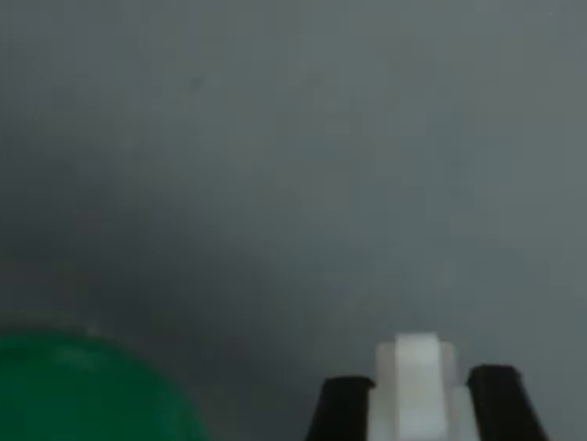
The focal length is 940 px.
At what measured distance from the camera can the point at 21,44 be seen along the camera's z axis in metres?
0.223

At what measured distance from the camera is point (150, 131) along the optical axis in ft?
0.747

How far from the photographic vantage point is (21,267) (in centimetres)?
23.1

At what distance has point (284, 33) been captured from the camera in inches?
8.89

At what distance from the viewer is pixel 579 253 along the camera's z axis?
238 mm

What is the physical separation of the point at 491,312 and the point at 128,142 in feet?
0.326

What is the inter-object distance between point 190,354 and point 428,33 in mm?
98

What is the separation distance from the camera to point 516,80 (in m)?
0.231

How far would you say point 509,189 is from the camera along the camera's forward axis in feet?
0.770

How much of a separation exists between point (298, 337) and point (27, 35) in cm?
9.6

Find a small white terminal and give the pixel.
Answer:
(419, 435)

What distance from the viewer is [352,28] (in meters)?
0.227

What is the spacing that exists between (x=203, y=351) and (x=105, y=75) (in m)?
0.070

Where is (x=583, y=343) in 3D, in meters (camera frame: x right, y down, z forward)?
(0.075, 0.032, 0.242)

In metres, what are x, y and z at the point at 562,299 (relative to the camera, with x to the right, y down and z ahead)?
(0.069, 0.021, 0.240)
